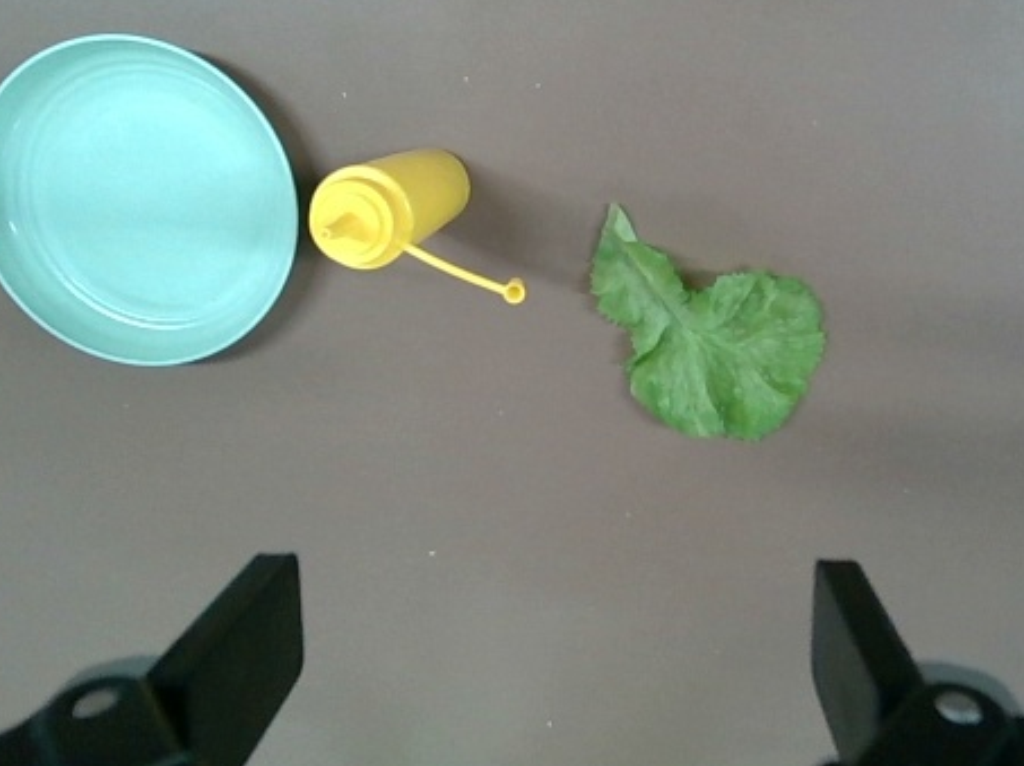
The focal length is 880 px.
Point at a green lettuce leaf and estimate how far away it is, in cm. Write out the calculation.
Position in the image: (724, 353)
Opposite edges: (595, 296), (808, 384)
Apparent size = sqrt((808 - 595)**2 + (384 - 296)**2) = 230 px
True size ~ 14.4 cm
Depth = focal length * true size / apparent size = 880 * 14.4 / 230 = 55.1 cm
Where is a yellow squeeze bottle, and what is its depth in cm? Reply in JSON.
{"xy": [378, 206], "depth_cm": 38.6}
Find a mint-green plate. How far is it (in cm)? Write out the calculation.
Position in the image: (132, 188)
Opposite edges: (9, 76), (256, 324)
Apparent size = sqrt((256 - 9)**2 + (324 - 76)**2) = 350 px
True size ~ 20.0 cm
Depth = focal length * true size / apparent size = 880 * 20.0 / 350 = 50.3 cm
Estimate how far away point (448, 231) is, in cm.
54.0
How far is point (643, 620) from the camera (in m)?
0.591
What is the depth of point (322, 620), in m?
0.599
